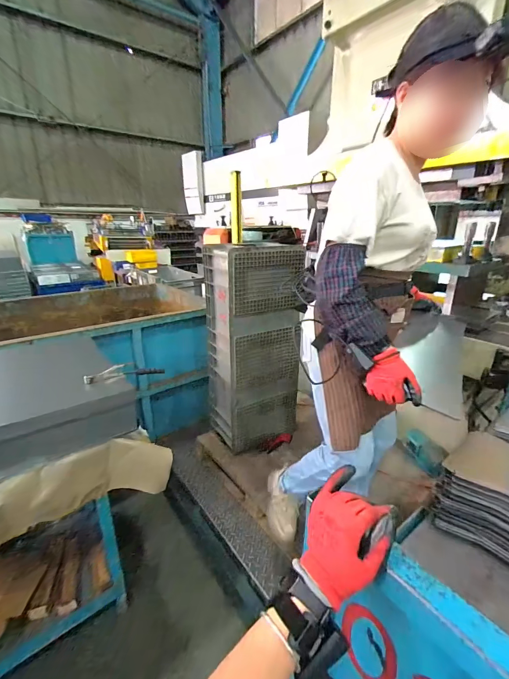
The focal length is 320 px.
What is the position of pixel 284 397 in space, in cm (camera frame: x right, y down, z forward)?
(14.9, 28.7, 156.3)

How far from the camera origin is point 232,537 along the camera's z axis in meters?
1.183

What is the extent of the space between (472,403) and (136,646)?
1.575 metres

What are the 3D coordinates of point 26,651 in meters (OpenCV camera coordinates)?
(-0.648, 0.885, 0.899)

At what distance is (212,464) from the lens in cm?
143.9

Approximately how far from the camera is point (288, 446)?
5.068 ft

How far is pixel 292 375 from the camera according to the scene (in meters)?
1.575

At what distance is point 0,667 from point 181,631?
524 millimetres

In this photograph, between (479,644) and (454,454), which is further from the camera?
(454,454)

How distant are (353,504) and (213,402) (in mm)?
1206

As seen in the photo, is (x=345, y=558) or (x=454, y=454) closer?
(x=345, y=558)

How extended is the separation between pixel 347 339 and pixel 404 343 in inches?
19.75

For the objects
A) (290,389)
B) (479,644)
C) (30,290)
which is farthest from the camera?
(30,290)

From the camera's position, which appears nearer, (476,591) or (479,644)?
(479,644)

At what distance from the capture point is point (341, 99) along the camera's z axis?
161.5cm

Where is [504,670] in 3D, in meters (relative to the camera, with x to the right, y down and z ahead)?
(0.222, 0.294, 0.281)

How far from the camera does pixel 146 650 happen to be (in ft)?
3.510

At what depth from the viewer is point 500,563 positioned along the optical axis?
2.371 ft

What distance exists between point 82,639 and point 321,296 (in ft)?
4.224

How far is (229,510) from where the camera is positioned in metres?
1.268

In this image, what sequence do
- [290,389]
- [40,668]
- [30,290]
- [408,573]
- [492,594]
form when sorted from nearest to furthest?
[408,573] → [492,594] → [40,668] → [290,389] → [30,290]

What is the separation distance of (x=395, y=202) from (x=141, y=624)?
153.1 cm

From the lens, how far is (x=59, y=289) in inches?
97.64
